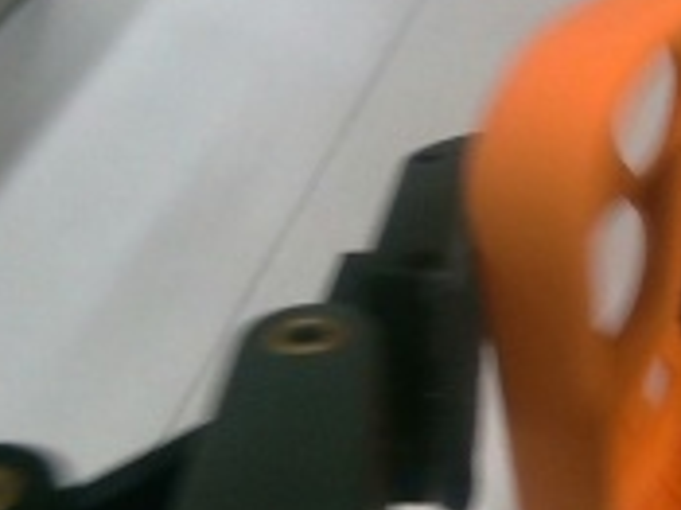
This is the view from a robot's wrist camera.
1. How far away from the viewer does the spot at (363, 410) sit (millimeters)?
The spot at (363, 410) sits about 68 millimeters away.
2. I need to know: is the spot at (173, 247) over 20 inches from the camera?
Nope.
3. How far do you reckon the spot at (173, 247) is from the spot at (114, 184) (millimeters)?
Estimated: 22 millimeters.
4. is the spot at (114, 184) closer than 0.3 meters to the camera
Yep.
